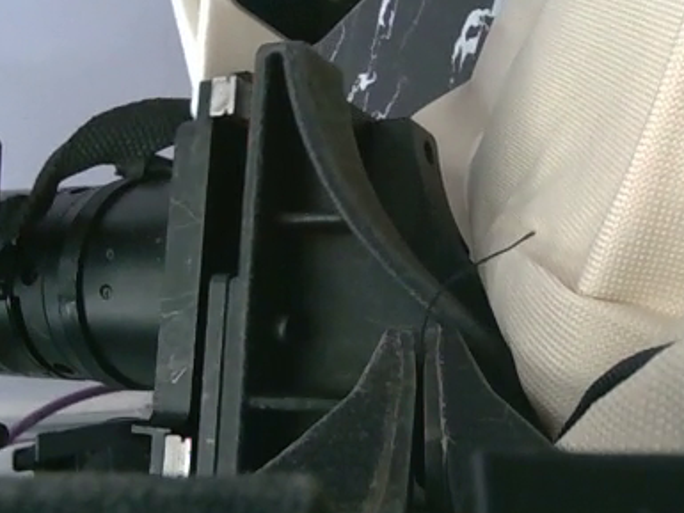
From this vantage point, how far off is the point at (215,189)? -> 174 mm.
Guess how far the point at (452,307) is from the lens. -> 153 mm.
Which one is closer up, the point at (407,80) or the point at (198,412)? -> The point at (198,412).
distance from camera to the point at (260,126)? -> 165 mm.
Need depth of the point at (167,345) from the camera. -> 167 mm.
